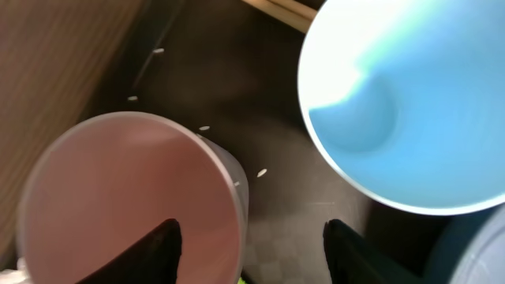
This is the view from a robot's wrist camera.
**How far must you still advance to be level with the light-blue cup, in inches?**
2.6 in

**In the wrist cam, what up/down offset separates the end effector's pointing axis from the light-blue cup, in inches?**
Up 0.6 in

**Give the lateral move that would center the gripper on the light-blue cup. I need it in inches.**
Right 3.1 in

